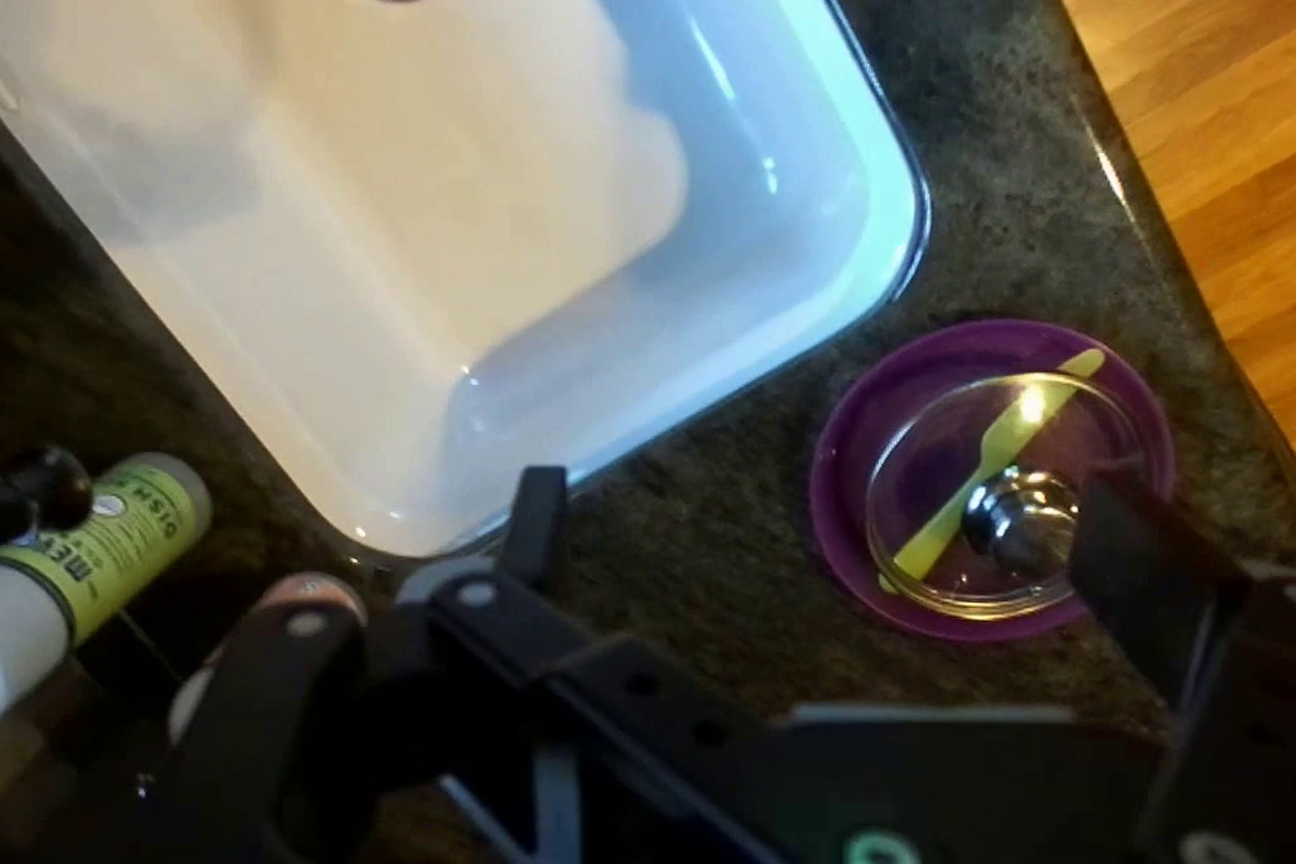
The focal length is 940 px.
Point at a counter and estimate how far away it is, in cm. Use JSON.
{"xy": [699, 556], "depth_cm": 55.1}
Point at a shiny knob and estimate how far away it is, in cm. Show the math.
Location: (1023, 522)
Edges: (1009, 572), (1028, 473)
Size in pixels = √((1028 - 1009)² + (572 - 473)²) = 101 px
True size ≈ 5.3 cm
Depth = focal length · true size / size in pixels = 940 · 5.3 / 101 = 49.3 cm
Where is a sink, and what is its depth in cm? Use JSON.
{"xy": [788, 259], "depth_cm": 60.8}
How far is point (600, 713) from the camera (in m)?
0.09
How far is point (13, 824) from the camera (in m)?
0.49
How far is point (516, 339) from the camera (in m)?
0.76
